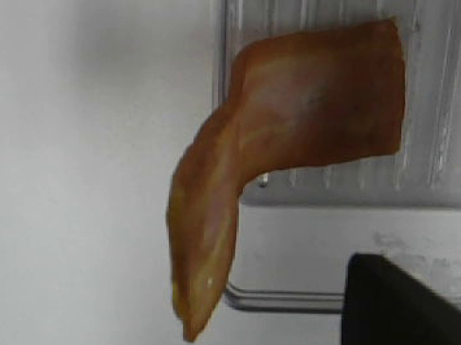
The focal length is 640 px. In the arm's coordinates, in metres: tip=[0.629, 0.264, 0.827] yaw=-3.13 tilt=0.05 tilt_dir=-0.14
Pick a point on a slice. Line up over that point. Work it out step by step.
Slice: pixel (316, 99)
Where the gripper would land: (161, 280)
Gap right in the picture ~ 0.045 m
Gap up in the picture ~ 0.015 m
Picture right, in the arm's axes = (cos(yaw), sin(yaw)) = (cos(-3.13), sin(-3.13)) = (-1.000, -0.012)
Picture up, in the arm's axes = (-sin(yaw), cos(yaw)) = (0.012, -1.000)
Move = gap right * picture right + gap up * picture up = 0.045 * (-1.000, -0.012) + 0.015 * (0.012, -1.000) = (-0.045, -0.016) m
New position = tip + move = (0.629, 0.264) + (-0.045, -0.016) = (0.584, 0.248) m
Length of the move = sqrt((-0.045)**2 + (-0.016)**2) = 0.048 m
Lined up to begin with (within 0.02 m)? 0.048 >= 0.02, so no
